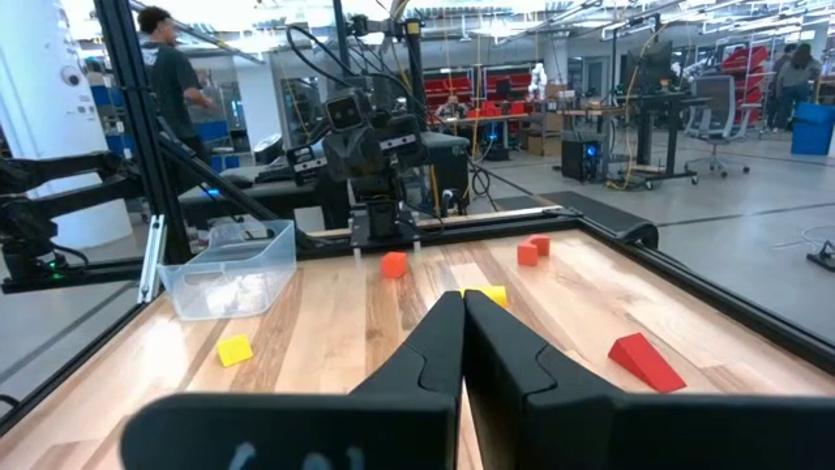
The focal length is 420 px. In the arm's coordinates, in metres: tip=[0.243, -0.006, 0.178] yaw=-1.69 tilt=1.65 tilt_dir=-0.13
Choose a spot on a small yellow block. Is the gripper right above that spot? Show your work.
Small yellow block: at (232, 347)
Going straight down, the gripper lands: below the picture
Gap right in the picture ≈ -0.237 m
Gap up in the picture ≈ 0.313 m
Picture right, in the arm's axes = (cos(yaw), sin(yaw)) = (cos(-1.69), sin(-1.69)) = (-0.119, -0.993)
Picture up, in the arm's axes = (-sin(yaw), cos(yaw)) = (0.993, -0.119)
Move = gap right × picture right + gap up × picture up = -0.237 × (-0.119, -0.993) + 0.313 × (0.993, -0.119) = (0.339, 0.198) m
New position = tip + move = (0.243, -0.006) + (0.339, 0.198) = (0.582, 0.192) m
Length of the move = √(0.339² + 0.198²) = 0.393 m
Lined up (within 0.02 m)? 0.393 ≥ 0.02, so no
